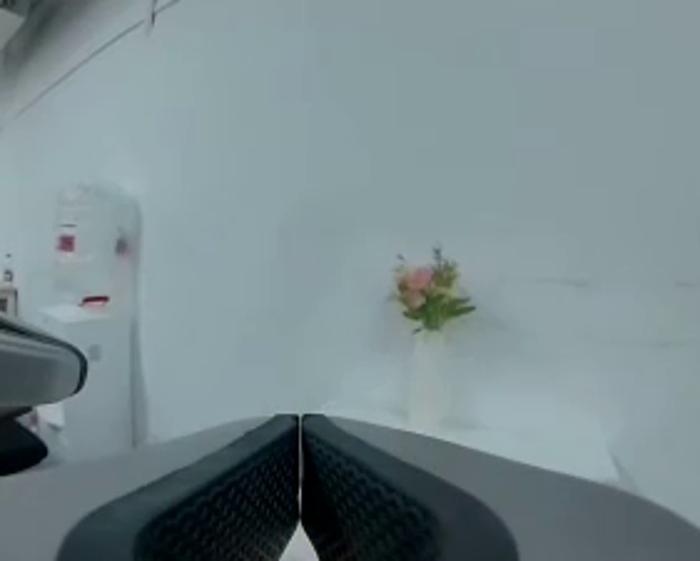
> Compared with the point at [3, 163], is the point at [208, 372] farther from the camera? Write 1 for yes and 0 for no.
0
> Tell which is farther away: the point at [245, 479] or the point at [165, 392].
point at [165, 392]
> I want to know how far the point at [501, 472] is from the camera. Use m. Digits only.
0.078
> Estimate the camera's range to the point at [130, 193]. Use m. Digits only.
1.183
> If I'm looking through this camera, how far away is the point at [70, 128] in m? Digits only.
1.418
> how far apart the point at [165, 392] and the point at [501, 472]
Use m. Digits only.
1.281
